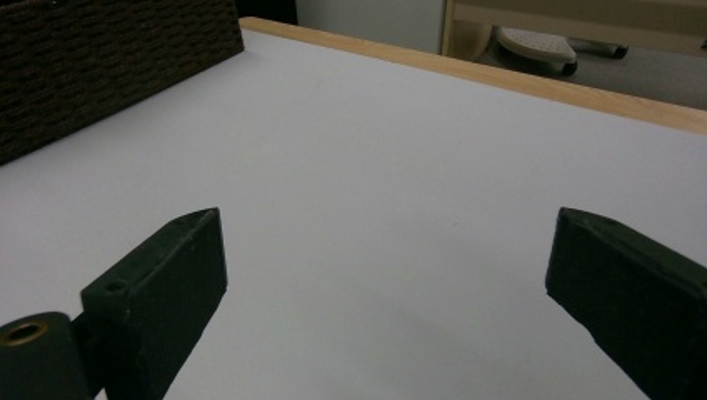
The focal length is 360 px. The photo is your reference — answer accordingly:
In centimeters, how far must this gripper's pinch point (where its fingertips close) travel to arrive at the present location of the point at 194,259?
5.5

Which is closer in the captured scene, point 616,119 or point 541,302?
point 541,302

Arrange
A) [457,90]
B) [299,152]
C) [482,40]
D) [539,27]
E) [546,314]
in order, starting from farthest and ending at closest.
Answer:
[482,40] > [539,27] > [457,90] > [299,152] > [546,314]

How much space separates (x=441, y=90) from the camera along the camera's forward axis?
414 mm

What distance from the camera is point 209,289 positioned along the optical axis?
0.276 feet

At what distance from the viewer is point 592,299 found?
0.266ft

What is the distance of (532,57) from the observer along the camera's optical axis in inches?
64.50

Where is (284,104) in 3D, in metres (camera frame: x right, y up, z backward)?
(-0.078, 0.109, -0.414)

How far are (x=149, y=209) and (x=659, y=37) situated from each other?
144.5cm

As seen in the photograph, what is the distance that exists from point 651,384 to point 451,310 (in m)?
0.153

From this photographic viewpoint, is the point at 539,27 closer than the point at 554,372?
No

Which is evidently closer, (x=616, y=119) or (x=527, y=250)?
(x=527, y=250)

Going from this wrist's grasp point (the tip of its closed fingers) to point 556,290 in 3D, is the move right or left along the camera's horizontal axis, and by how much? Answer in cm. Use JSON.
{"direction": "right", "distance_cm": 4.3}

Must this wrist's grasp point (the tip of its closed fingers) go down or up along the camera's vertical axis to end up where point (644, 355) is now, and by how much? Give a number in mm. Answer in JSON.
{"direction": "down", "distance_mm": 24}

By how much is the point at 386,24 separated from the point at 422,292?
1527 millimetres

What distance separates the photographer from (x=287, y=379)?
0.196m

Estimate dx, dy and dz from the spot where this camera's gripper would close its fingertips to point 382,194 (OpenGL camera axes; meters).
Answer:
(0.015, 0.011, -0.185)

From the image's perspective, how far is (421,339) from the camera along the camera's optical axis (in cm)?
20.7

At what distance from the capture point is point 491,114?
0.373m

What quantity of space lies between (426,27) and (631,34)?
68.2cm

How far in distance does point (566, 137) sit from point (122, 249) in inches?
15.38

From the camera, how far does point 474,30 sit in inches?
64.81

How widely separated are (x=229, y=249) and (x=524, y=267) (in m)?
0.205

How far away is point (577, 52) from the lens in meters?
1.783

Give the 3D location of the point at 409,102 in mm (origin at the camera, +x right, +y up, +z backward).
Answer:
(62, 107, -400)

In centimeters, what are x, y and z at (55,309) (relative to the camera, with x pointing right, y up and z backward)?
(-19.5, -7.2, -23.6)

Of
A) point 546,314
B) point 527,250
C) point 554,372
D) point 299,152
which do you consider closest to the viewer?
point 554,372
